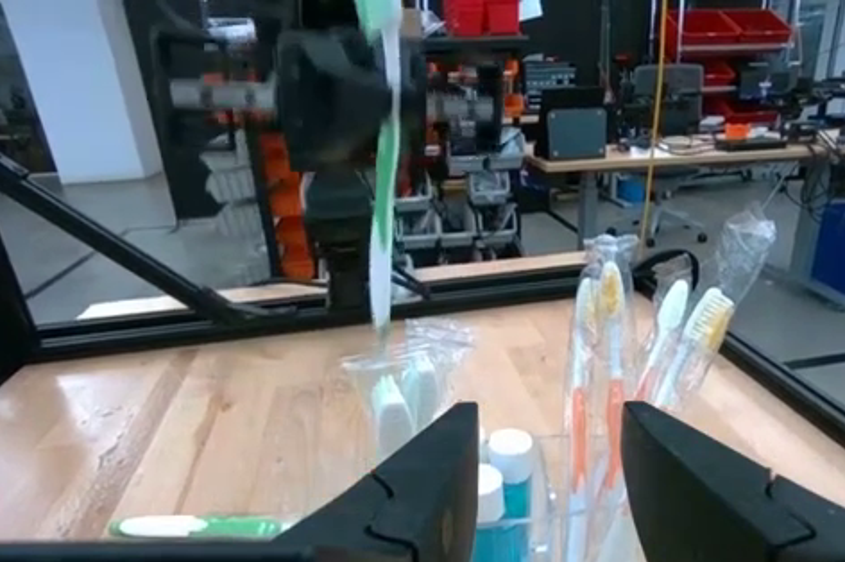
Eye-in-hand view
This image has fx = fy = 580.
Estimate the distance from the camera to the white cap at (509, 444). I need it in meters. Digits only.
0.304
Say how far the tool tip is from the toothbrush at (584, 303). I need it in meters. Digits only.
0.238
Gripper aimed at the white cap at (509, 444), within 0.05 m? True or false?
false
